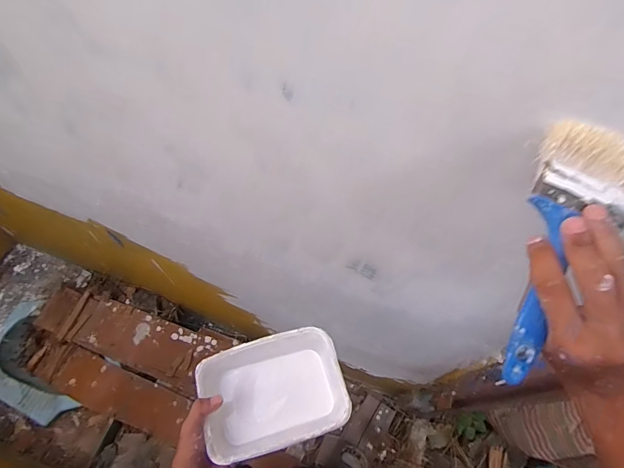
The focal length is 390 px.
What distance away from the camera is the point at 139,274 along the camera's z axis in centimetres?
146.4

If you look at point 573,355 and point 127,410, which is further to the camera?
point 127,410

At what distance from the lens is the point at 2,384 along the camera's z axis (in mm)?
1314

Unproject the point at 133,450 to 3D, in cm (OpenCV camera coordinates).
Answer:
(-61.9, 74.8, 131.4)

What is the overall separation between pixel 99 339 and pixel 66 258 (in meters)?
0.402

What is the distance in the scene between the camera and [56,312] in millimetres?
1416

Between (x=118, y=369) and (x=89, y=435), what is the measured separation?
8.70 inches

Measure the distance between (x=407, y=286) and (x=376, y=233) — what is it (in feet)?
0.442

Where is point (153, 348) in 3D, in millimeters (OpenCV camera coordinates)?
(-580, 417, 1390)

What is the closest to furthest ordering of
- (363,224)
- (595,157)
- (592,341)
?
(592,341) < (595,157) < (363,224)

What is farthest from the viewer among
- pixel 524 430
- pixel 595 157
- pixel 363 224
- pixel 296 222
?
pixel 524 430

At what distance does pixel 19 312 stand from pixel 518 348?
1.702 metres

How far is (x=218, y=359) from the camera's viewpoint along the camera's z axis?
49.1cm

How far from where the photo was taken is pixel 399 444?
1.284 metres

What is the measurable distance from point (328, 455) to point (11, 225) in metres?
1.437

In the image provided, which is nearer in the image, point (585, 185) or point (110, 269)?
point (585, 185)

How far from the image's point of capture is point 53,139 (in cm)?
61.8

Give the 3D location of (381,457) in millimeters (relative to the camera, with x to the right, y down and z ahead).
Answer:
(225, 728, 1273)

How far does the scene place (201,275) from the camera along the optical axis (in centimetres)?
97.6

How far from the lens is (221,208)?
0.643 meters

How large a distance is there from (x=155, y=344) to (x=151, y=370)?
9.1 centimetres

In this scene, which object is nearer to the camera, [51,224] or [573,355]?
[573,355]

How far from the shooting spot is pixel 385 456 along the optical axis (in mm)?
1280
